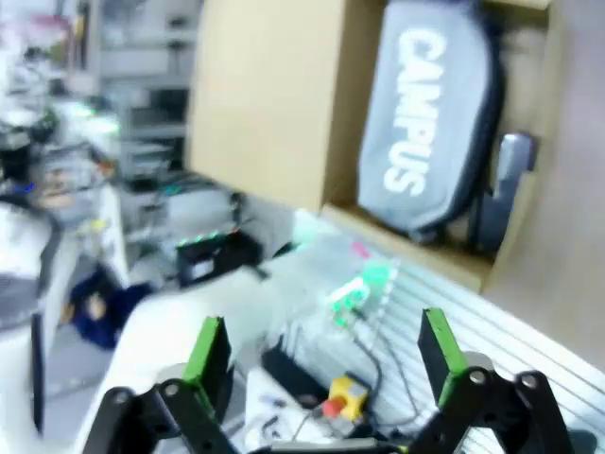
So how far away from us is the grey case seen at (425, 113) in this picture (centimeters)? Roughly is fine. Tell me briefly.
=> Close to 26 cm.
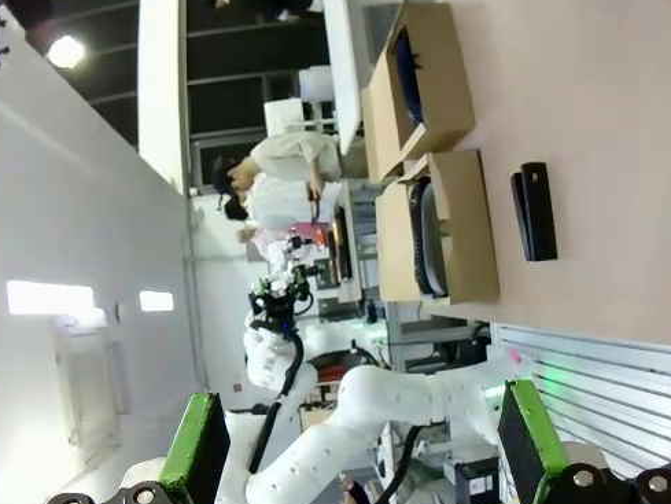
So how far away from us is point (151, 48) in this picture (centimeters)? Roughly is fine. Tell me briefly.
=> Close to 533 cm.
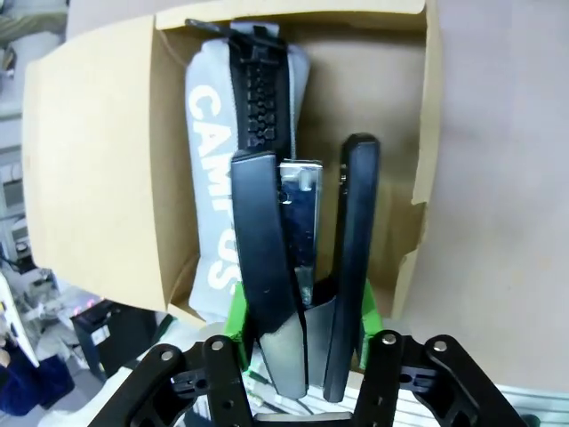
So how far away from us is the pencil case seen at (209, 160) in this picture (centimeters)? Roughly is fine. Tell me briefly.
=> Close to 21 cm.
